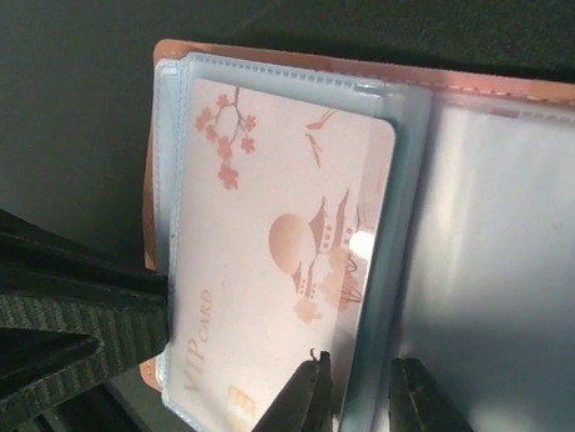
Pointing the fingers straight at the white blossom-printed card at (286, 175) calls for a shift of 1.5 centimeters left and 3.6 centimeters up.
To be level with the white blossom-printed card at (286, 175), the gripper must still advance 1.9 centimeters.
